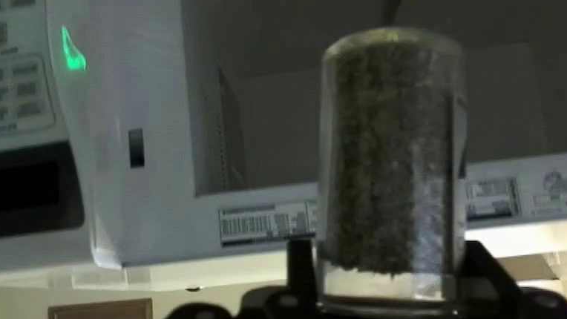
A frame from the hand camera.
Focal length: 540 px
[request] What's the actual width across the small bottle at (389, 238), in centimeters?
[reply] It's about 4.2 cm across.
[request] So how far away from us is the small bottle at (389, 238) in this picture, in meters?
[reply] Approximately 0.147 m.
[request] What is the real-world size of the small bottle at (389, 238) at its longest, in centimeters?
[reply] Looks like 8.2 cm.
